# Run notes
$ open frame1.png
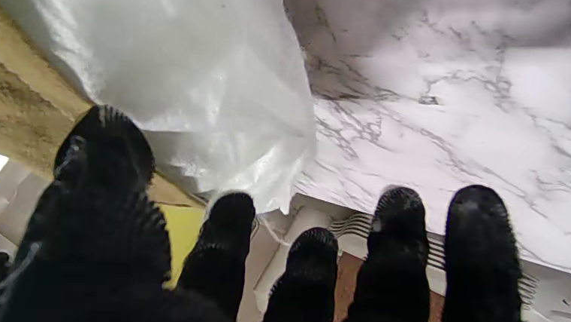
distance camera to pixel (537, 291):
44.8 centimeters
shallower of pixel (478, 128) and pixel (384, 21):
pixel (384, 21)
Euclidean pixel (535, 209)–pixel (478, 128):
11.2 centimeters
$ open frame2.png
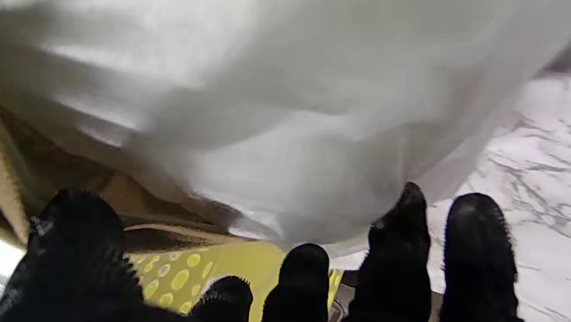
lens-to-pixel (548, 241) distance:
26.6 centimeters
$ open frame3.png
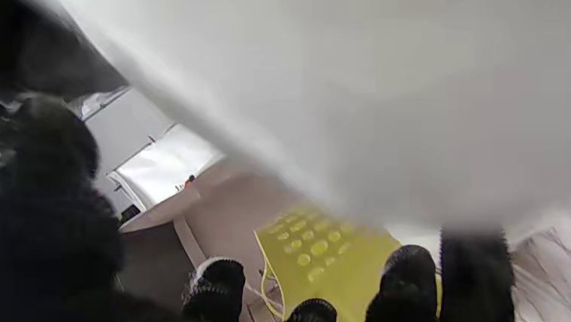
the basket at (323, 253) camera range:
37.7 centimeters
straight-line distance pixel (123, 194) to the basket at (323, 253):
381.2 centimeters
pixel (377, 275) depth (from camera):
37.5 centimeters
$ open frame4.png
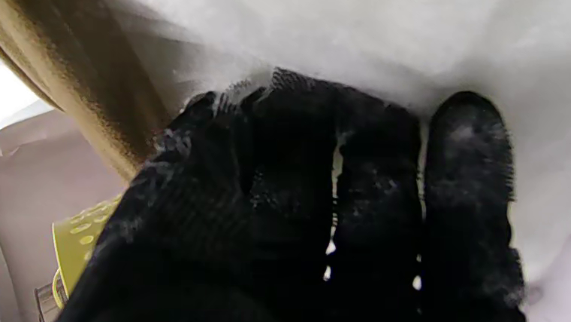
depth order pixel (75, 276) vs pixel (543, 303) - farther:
pixel (75, 276)
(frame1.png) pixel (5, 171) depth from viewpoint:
92.5 centimeters
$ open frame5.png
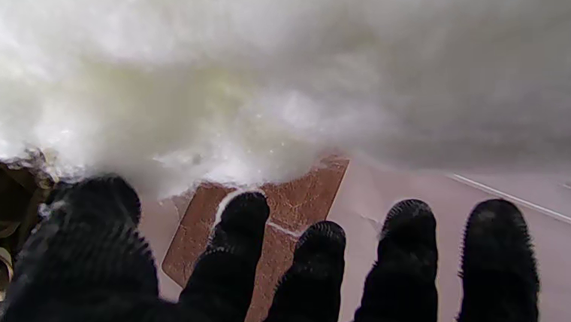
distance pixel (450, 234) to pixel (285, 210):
17.7 centimeters
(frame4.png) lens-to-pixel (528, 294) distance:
19.1 centimeters
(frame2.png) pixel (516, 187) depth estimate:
23.5 centimeters
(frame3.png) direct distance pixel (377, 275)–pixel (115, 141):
377.4 centimeters
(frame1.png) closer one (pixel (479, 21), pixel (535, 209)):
pixel (479, 21)
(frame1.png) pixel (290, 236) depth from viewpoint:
60.2 centimeters
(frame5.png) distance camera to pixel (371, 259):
45.0 centimeters
